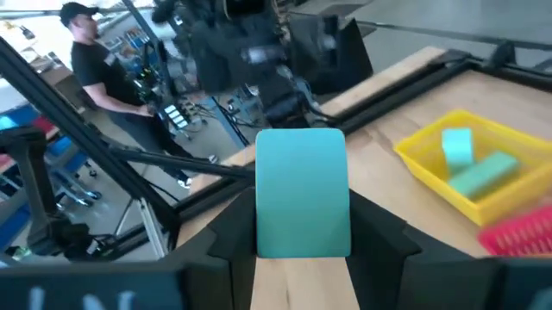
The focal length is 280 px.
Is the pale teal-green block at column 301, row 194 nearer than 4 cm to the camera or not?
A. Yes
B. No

B

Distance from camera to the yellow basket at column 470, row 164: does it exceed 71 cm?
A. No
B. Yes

A

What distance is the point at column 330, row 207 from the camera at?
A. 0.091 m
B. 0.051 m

A

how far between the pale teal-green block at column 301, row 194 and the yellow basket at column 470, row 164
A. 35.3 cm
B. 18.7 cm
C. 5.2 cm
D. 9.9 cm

A

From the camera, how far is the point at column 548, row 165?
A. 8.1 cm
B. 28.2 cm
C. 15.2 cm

B

